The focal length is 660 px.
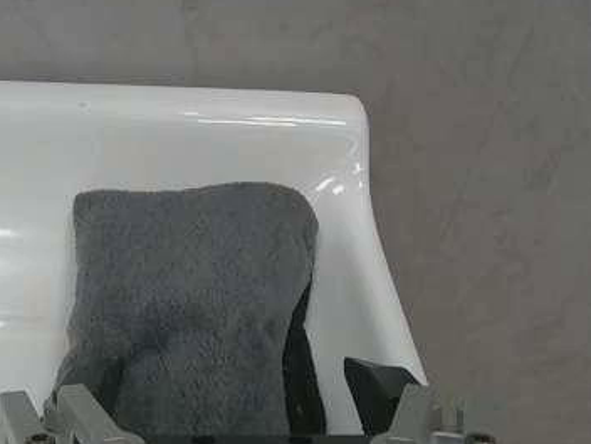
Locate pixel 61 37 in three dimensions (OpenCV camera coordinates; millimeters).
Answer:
(-100, -79, 269)

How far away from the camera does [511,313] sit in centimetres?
45.8

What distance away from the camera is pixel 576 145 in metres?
0.366

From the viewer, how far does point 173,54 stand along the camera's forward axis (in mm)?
285

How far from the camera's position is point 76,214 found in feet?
0.793

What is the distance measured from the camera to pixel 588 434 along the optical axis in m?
0.590

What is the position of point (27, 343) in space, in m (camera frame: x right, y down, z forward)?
(-0.108, 0.049, 0.251)

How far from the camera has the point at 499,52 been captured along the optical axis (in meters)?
0.317

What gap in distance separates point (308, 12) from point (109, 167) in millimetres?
108

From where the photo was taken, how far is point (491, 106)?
338 millimetres

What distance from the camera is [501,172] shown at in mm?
369

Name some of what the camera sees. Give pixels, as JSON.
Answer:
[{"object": "towel", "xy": [187, 298]}]

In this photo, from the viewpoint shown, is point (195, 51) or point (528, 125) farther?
point (528, 125)

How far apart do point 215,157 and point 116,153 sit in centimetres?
4.3

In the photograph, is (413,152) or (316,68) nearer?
(316,68)

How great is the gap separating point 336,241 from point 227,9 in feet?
0.354

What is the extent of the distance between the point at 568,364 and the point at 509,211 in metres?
0.181
